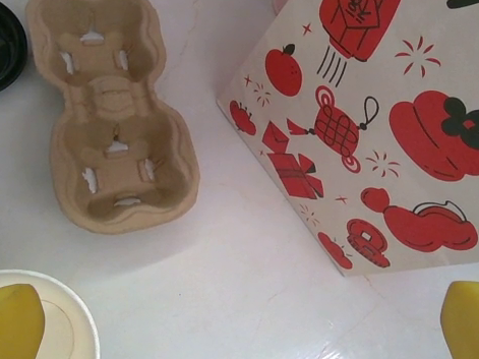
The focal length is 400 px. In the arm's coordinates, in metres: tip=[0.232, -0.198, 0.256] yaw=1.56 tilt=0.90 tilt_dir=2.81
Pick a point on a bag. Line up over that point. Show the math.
Bag: pixel (417, 84)
Going straight down, the gripper lands at: (127, 314)
Error right in the picture ≈ 0.125 m
Error up in the picture ≈ 0.114 m
Picture right, in the arm's axes = (cos(yaw), sin(yaw)) = (cos(1.56), sin(1.56)) = (0.011, 1.000)
Picture up, in the arm's axes = (-sin(yaw), cos(yaw)) = (-1.000, 0.011)
Move = error right · picture right + error up · picture up = 0.125 · (0.011, 1.000) + 0.114 · (-1.000, 0.011) = (-0.113, 0.126) m
New position = tip + move = (0.232, -0.198) + (-0.113, 0.126) = (0.119, -0.072) m
Distance to move = √((-0.113)² + 0.126²) = 0.169 m
Lined up before moving (within 0.02 m)? 0.169 ≥ 0.02, so no
